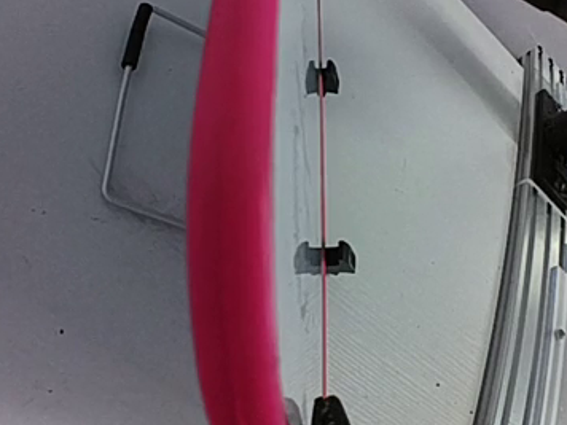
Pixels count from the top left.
pixel (335, 311) distance from viewpoint: 365 millimetres
pixel (480, 194) behind pixel (97, 424) (depth): 270 millimetres
dist pixel (218, 120) to pixel (97, 424): 247 millimetres
